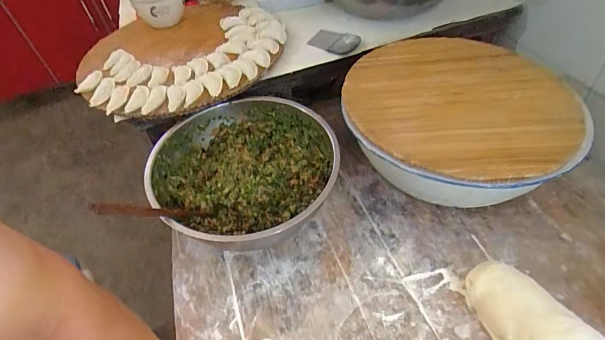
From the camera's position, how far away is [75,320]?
0.961ft

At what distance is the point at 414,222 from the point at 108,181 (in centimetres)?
158.6

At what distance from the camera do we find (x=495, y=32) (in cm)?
81.4

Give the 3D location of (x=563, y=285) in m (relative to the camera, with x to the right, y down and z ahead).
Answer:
(0.367, 0.163, 0.512)

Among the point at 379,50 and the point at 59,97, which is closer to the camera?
the point at 379,50

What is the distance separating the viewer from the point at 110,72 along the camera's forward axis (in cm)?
73.8

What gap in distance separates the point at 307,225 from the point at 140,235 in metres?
1.116

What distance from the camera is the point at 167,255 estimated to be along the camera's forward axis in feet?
4.707

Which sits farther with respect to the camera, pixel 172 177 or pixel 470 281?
pixel 172 177

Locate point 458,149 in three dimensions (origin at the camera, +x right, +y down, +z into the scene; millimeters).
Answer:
(218, -29, 509)

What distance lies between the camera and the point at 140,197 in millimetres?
1718

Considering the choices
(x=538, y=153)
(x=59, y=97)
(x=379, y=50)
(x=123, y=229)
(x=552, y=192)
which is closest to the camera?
(x=538, y=153)

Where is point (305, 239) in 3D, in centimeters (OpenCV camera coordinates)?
(0.5, 11.5, 60.2)

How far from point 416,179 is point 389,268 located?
145 mm

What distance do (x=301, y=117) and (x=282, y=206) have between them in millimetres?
166

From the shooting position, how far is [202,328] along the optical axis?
0.513 meters

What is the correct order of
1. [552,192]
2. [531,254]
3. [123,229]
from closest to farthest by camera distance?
[531,254] < [552,192] < [123,229]

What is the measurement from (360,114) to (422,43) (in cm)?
22.9

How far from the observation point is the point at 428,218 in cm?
60.0

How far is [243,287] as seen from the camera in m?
0.554

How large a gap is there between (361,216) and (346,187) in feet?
0.237

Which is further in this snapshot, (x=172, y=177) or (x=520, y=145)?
(x=172, y=177)

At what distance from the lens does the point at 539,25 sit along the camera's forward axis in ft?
2.595
